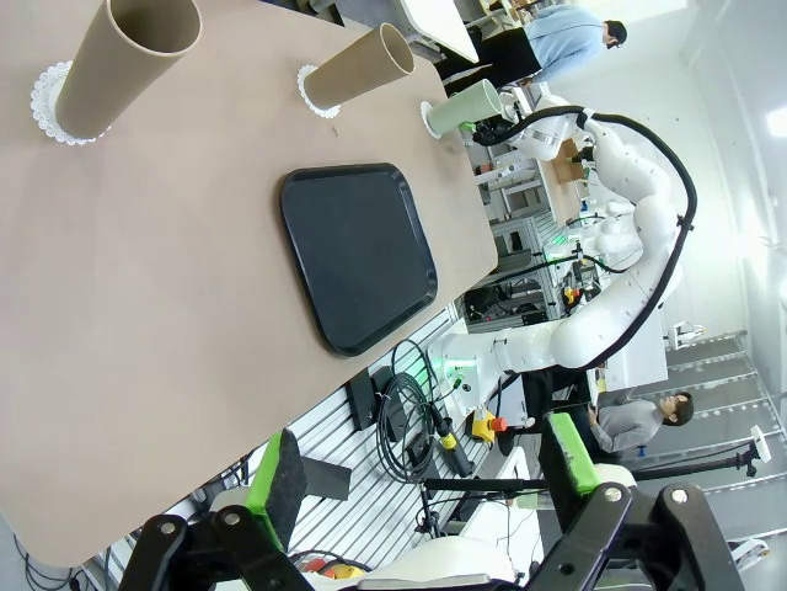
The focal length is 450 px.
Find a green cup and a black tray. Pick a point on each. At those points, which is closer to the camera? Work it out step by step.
Green cup: at (476, 104), depth ≈ 94.5 cm
Black tray: at (351, 216), depth ≈ 66.6 cm
Depths: 66.6 < 94.5
Closer: black tray
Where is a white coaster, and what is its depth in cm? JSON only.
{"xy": [328, 113], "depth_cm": 67.3}
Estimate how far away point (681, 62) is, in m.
3.553
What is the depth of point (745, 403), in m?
3.497
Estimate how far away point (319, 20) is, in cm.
69.5
